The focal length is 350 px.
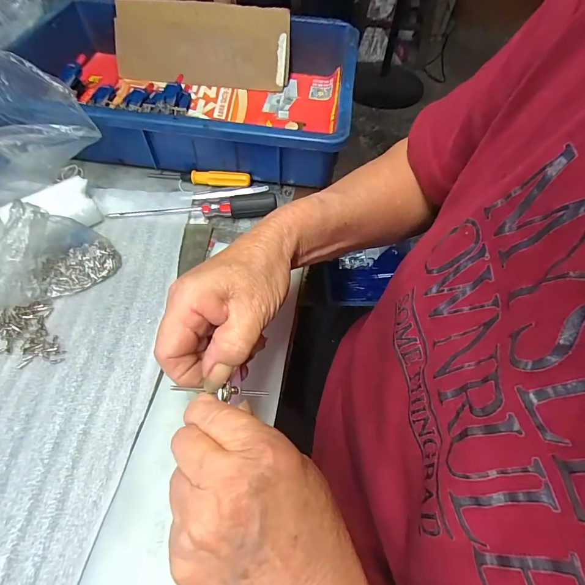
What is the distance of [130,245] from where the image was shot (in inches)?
13.91

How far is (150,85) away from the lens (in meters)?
0.51

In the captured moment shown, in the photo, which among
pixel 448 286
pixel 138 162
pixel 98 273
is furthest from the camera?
pixel 138 162

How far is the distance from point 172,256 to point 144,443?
6.88 inches

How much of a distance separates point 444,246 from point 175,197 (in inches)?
12.11

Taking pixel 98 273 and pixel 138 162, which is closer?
pixel 98 273

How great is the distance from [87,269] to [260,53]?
40.2 cm

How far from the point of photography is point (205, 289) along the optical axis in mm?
186

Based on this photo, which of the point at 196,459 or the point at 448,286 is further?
the point at 448,286

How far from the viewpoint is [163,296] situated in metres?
0.32

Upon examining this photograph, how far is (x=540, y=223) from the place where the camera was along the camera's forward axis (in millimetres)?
145

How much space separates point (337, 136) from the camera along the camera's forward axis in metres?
0.35

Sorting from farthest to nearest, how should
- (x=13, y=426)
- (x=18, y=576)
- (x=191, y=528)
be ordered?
(x=13, y=426) → (x=18, y=576) → (x=191, y=528)

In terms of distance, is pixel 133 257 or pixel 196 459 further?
pixel 133 257

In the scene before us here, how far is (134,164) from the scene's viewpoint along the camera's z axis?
423 mm

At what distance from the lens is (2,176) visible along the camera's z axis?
0.39m

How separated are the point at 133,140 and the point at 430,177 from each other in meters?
0.31

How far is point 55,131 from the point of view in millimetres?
341

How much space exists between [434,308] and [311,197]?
0.381ft

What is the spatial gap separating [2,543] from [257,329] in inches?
8.36

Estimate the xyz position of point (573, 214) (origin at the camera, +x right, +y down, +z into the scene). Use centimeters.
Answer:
(10.6, -3.0, 13.3)

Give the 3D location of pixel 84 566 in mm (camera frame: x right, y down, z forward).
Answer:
(-124, 163, 208)

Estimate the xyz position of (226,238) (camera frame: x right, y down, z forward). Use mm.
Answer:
(-71, -58, 373)
